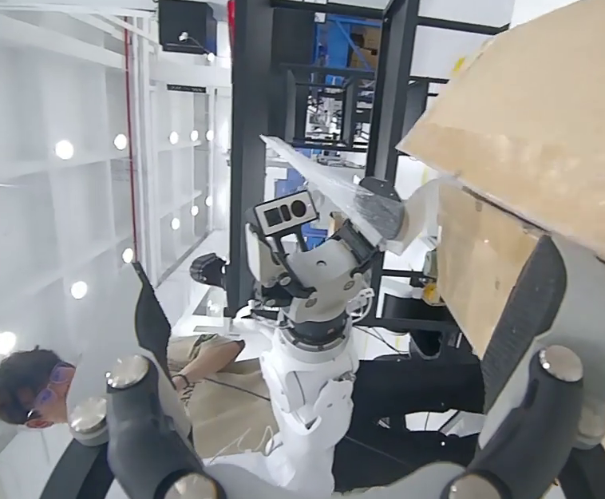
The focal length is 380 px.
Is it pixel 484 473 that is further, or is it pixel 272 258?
pixel 272 258

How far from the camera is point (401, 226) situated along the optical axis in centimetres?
29.4

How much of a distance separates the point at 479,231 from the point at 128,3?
167.48 inches

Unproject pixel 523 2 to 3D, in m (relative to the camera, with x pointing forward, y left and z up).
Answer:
(0.516, -0.333, 0.374)

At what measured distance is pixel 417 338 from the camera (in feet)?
4.599

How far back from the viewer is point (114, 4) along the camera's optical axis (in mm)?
3495

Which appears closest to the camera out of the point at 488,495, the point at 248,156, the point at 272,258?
the point at 488,495

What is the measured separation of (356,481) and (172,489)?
2.928ft

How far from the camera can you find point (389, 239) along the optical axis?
0.979ft

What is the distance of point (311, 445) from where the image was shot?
0.442m

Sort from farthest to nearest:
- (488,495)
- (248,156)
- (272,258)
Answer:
(248,156), (272,258), (488,495)

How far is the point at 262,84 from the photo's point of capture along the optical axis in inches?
37.76

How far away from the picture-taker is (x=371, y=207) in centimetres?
30.7

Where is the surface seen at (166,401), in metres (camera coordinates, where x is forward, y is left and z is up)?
(0.078, 0.025, -0.029)

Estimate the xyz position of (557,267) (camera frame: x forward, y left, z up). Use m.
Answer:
(0.074, -0.052, -0.004)

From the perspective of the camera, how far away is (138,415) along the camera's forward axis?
0.073 m

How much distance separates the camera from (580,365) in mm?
62

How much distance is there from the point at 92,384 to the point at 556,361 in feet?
0.295

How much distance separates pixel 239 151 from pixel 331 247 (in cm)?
53.8

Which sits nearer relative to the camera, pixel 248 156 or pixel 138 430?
pixel 138 430

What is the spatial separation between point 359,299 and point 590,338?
301mm

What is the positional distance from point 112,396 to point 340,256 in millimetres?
257

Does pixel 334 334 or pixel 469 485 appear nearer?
pixel 469 485
